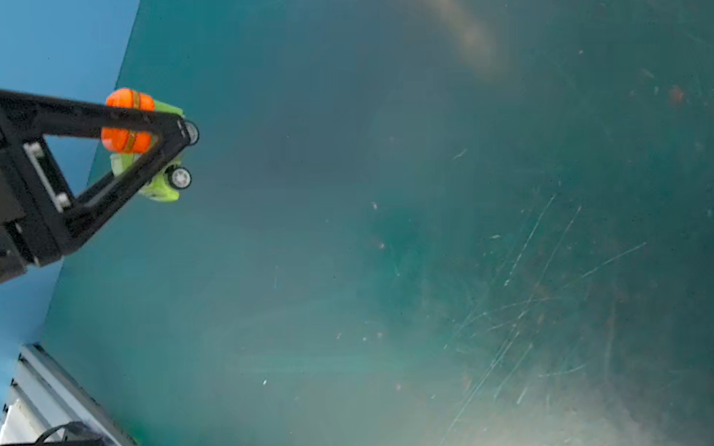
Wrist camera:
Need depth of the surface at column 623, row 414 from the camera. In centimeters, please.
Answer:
17.7 cm
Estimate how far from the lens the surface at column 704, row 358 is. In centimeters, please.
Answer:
16.1 cm
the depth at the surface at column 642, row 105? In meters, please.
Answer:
0.203 m
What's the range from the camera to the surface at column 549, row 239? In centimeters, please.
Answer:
21.9 cm
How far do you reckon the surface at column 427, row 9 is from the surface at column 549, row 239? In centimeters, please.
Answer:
17.4 cm
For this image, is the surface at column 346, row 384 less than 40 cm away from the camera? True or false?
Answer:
True
